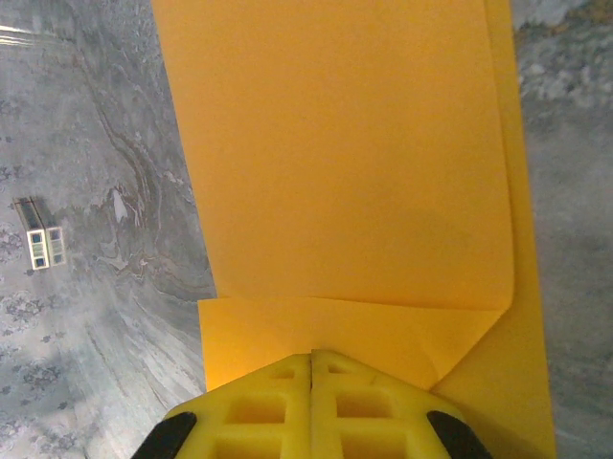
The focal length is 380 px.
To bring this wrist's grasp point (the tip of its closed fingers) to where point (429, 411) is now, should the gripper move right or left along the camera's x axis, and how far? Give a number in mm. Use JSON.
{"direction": "right", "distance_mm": 20}

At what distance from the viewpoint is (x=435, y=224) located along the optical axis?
0.214 ft

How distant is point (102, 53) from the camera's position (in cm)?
17.5

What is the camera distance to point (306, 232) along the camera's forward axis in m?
0.091

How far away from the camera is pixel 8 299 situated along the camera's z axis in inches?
23.51

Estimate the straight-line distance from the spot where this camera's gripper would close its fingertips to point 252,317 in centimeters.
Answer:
3.0

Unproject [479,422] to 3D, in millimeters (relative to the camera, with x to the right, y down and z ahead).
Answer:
(30, 34, 65)

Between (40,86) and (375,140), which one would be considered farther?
(40,86)

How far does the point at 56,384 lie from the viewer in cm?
61.7

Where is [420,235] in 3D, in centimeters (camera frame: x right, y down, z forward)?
(2.0, 0.1, 6.8)

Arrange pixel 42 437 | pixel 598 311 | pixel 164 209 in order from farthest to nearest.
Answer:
pixel 42 437, pixel 164 209, pixel 598 311

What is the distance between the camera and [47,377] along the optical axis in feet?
2.005

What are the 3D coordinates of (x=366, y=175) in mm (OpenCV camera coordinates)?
(12, -11, 75)

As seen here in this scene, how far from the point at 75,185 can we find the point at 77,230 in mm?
46

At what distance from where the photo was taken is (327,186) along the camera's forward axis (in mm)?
83

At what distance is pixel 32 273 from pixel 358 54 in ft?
2.407

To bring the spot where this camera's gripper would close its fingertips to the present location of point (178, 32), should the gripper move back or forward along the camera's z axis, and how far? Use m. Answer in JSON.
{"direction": "forward", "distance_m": 0.024}

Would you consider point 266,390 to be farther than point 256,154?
No

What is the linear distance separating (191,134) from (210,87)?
2.0 cm

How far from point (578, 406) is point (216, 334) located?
11.2cm

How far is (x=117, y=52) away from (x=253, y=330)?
0.443 feet

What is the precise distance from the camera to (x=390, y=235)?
0.239 feet

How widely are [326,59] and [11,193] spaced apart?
2.438 ft

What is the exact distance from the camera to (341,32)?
7.2cm

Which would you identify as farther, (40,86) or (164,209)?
(40,86)

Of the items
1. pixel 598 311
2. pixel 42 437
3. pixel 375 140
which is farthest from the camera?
pixel 42 437

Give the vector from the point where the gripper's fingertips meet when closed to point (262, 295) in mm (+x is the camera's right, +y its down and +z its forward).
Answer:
(-14, -16, 17)
